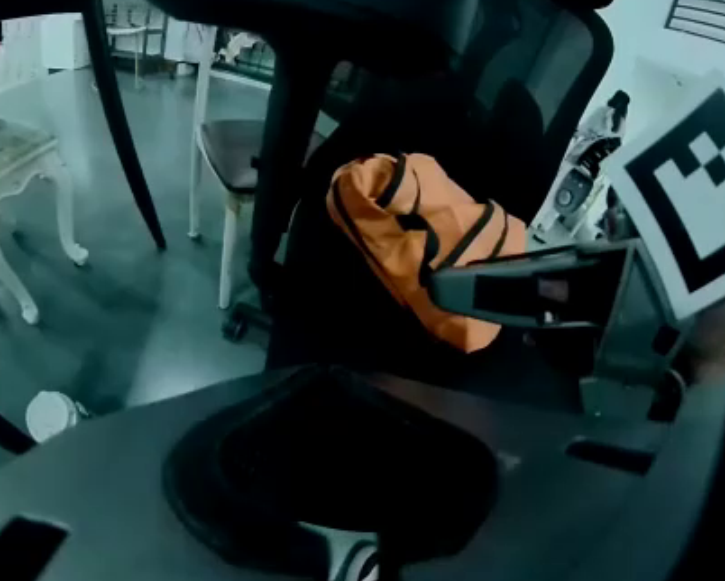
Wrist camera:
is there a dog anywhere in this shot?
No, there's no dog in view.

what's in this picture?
An orange bag with black straps sits on a black mesh-backed chair with a gripper finger against it, with more furniture on the floor behind.

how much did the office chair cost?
Can't tell from a photo.

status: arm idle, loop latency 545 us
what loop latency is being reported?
The reported loop latency is 545 us.

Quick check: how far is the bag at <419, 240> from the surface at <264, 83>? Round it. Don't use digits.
three hundred six centimetres

